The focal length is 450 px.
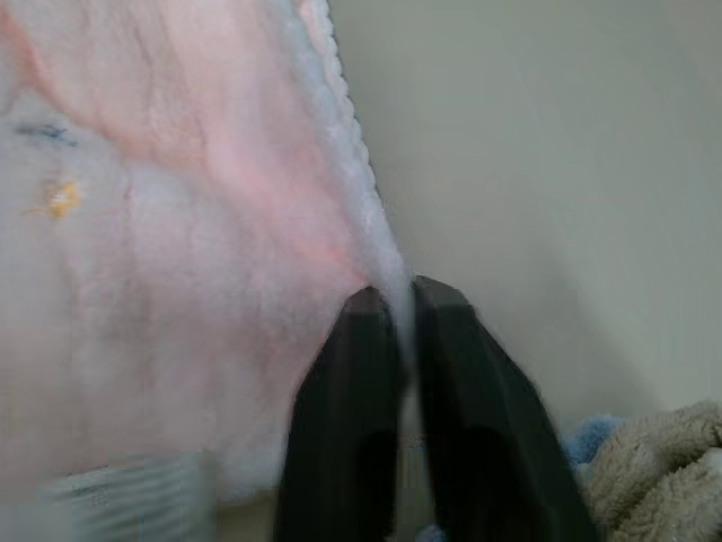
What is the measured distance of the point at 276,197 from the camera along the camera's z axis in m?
0.108

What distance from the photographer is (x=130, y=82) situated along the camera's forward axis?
4.47 inches

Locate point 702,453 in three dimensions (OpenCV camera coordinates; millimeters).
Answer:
(68, 36, 87)

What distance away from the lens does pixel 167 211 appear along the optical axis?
10.2 centimetres

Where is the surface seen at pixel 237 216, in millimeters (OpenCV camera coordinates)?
(-28, -13, 106)

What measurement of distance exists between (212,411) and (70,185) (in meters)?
0.060

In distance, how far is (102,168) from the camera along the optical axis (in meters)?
0.104

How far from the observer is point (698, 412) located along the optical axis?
92mm

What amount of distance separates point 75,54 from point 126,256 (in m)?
0.057

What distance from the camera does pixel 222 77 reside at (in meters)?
0.117

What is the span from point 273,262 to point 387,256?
29 mm

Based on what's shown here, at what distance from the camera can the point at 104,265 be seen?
0.096 metres

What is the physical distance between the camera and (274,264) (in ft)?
0.338

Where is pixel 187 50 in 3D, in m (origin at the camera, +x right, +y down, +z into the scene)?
(-0.045, -0.059, 0.118)

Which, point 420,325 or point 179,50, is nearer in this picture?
point 420,325

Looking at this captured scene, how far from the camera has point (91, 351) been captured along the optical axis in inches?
3.59

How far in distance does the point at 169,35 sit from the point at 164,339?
3.24 inches

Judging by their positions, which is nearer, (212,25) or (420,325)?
(420,325)

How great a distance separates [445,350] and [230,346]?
0.051 meters

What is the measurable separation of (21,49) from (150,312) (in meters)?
0.074
